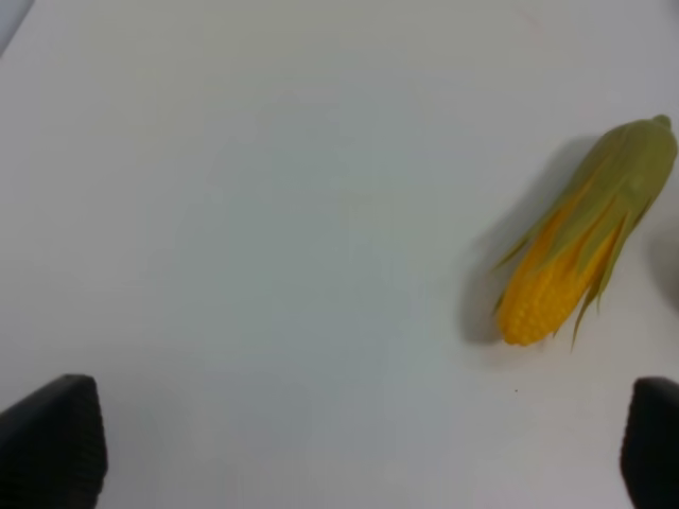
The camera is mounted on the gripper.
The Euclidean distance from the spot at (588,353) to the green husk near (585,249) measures 69 mm.
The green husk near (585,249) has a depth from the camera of 377 mm.
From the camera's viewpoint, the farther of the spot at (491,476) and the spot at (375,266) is the spot at (375,266).
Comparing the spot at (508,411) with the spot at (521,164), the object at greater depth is the spot at (521,164).
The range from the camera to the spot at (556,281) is 366 mm.
